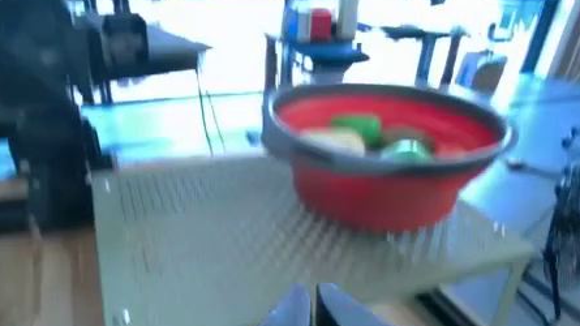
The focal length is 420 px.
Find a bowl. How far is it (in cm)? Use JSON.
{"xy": [386, 194], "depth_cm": 28.8}
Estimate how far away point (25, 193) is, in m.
0.65
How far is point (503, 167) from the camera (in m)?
2.76
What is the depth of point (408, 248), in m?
0.32
